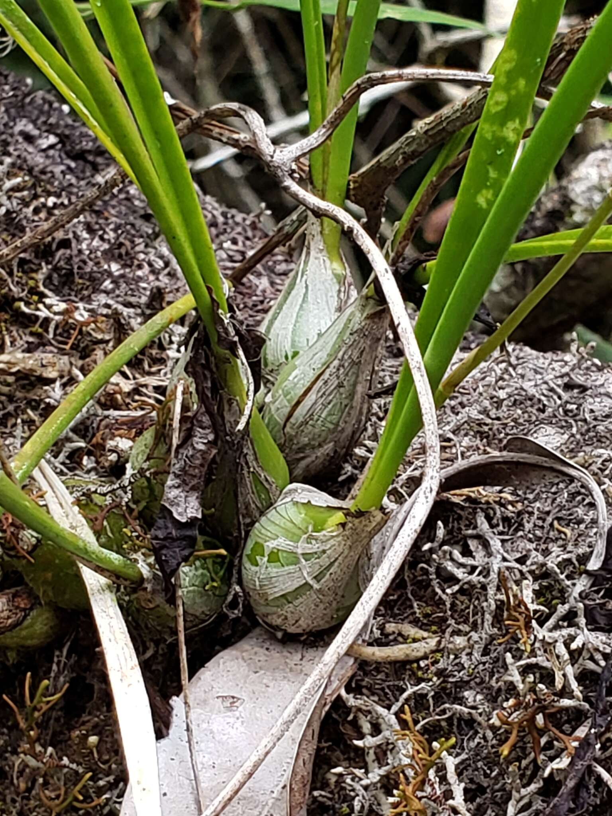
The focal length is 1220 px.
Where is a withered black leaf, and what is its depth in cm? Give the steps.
Location: (183, 495)
Opposite edges: (167, 588), (203, 402)
Span in the image = √((203 − 167)² + (588 − 402)²) = 189 px
Physical span ≈ 3.4 cm
Distance = focal length × physical span / span in the image = 1220 × 3.4 / 189 = 21.9 cm
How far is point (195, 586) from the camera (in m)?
0.234
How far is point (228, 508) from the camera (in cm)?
23.9
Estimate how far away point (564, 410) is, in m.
0.281
